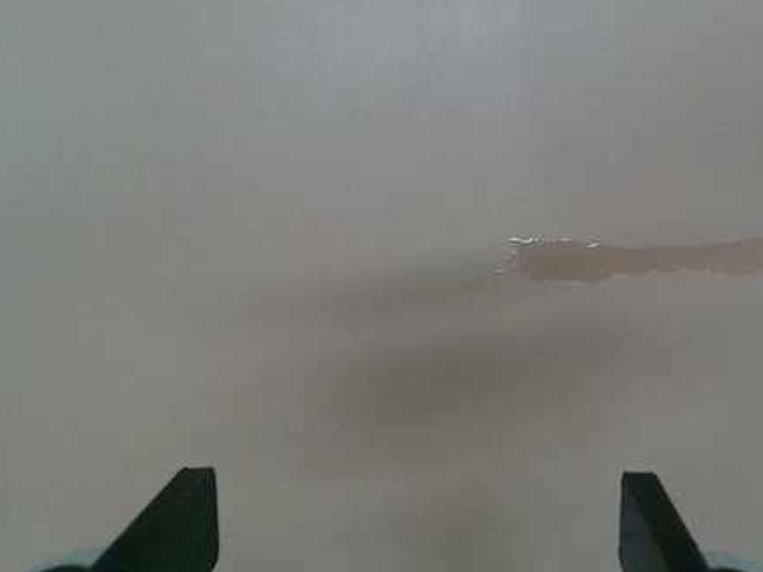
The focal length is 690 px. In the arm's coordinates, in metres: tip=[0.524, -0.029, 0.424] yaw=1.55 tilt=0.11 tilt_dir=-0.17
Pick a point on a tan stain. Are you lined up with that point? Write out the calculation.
Tan stain: at (567, 260)
Spot straight below the gripper: (461, 202)
Gap right in the image ~ 0.092 m
Gap up in the image ~ -0.051 m
Image right, in the arm's axes = (cos(yaw), sin(yaw)) = (cos(1.55), sin(1.55)) = (0.021, 1.000)
Image up, in the arm's axes = (-sin(yaw), cos(yaw)) = (-1.000, 0.021)
Move = gap right * image right + gap up * image up = 0.092 * (0.021, 1.000) + (-0.051) * (-1.000, 0.021) = (0.053, 0.091) m
Target = tip + move = (0.524, -0.029) + (0.053, 0.091) = (0.577, 0.062) m
Distance to move = sqrt(0.053**2 + 0.091**2) = 0.105 m
Lined up (within 0.02 m)? 0.105 >= 0.02, so no
